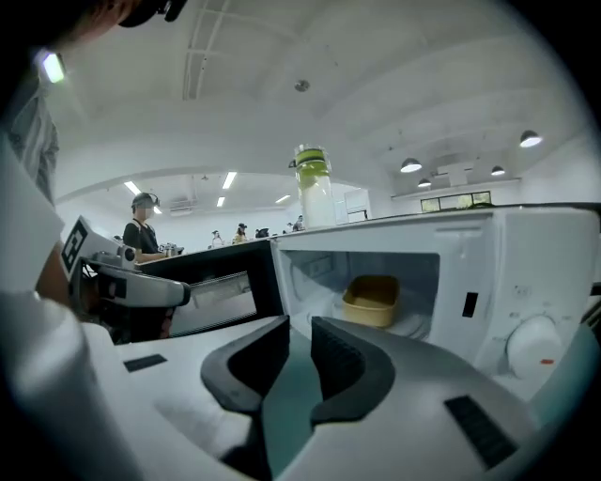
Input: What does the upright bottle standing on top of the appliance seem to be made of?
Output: It seems to be made of clear plastic.
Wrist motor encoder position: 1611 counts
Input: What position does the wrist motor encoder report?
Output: The wrist motor encoder reports 1611 counts.
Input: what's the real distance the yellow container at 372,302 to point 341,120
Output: roughly 3.72 meters
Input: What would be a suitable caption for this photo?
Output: A gripper faces an open microwave in a bright room with people in the background.
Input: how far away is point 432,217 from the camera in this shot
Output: roughly 0.09 meters
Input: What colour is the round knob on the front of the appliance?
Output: The knob is white.
